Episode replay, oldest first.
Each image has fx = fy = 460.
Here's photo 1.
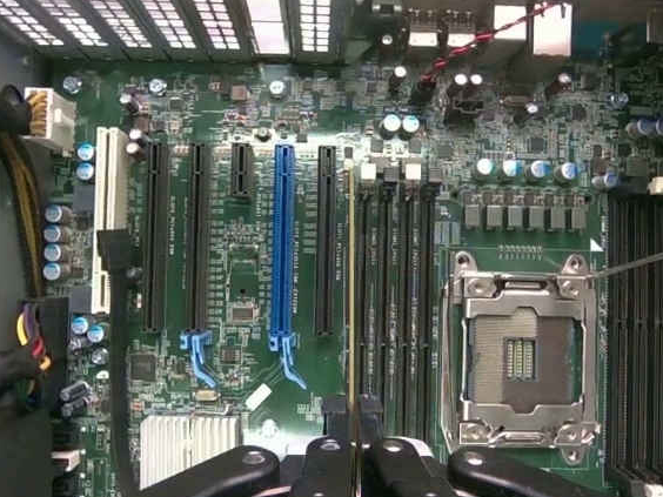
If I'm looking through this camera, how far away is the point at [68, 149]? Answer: 0.219 m.
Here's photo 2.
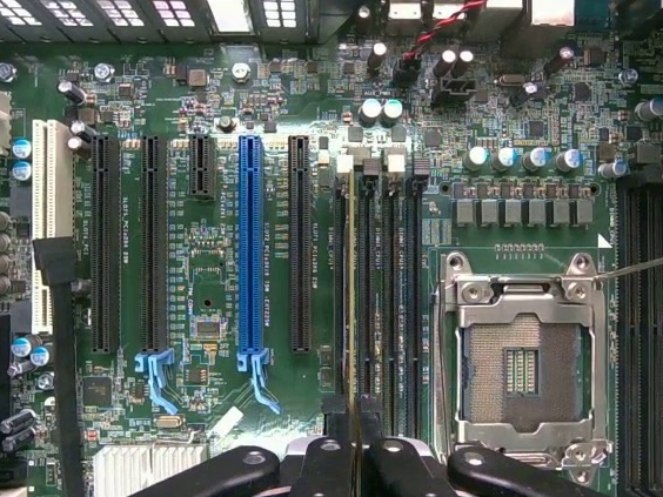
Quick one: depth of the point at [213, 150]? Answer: 0.196 m.
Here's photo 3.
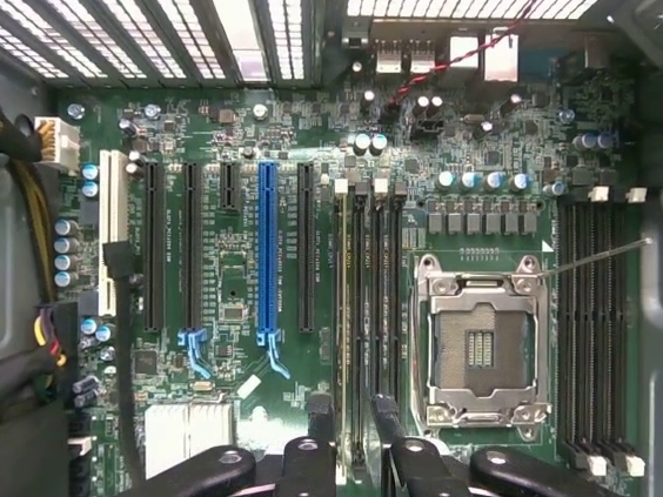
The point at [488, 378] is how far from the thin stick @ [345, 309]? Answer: 0.087 m.
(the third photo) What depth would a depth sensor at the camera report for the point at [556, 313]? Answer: 0.257 m.
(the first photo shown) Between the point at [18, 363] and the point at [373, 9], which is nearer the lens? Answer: The point at [18, 363].
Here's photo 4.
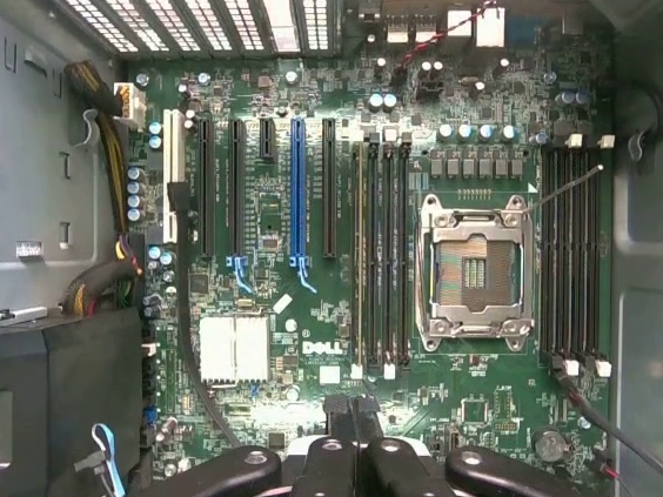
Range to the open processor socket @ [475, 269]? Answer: 0.304 m.
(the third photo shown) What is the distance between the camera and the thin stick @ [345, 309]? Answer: 0.250 m.
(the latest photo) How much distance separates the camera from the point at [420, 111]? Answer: 0.308 m.
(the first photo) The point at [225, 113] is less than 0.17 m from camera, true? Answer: No.
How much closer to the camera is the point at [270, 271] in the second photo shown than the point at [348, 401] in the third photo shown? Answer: 0.051 m.
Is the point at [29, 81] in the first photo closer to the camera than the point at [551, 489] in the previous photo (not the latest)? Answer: No.
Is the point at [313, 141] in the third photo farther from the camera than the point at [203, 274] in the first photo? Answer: Yes.
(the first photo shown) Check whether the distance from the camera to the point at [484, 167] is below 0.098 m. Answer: No.
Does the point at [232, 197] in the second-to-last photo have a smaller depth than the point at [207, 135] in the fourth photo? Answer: Yes.
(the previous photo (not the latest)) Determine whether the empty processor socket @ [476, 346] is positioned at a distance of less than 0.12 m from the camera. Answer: No.
